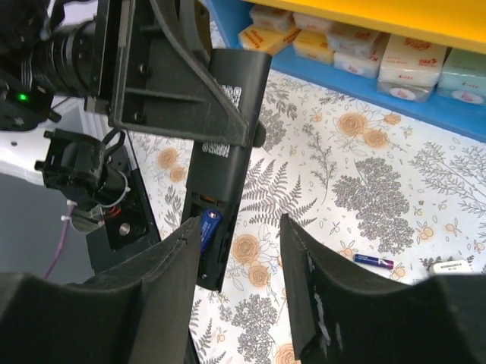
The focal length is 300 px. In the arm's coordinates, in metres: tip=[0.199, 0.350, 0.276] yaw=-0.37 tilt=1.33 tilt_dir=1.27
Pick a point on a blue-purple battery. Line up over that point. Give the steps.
Blue-purple battery: at (373, 261)
Where the gripper would land: (303, 285)
Error right in the picture ≈ 0.085 m
Error up in the picture ≈ 0.023 m
Picture right, in the arm's axes = (cos(yaw), sin(yaw)) = (cos(-0.37), sin(-0.37)) = (0.932, -0.362)
Picture up, in the arm's axes = (-sin(yaw), cos(yaw)) = (0.362, 0.932)
Move = error right × picture right + error up × picture up = 0.085 × (0.932, -0.362) + 0.023 × (0.362, 0.932) = (0.088, -0.009) m
New position = tip + move = (0.199, 0.350) + (0.088, -0.009) = (0.287, 0.341) m
Distance to move = √(0.088² + (-0.009)²) = 0.088 m
Lined up to begin with (within 0.02 m)? 0.088 ≥ 0.02, so no
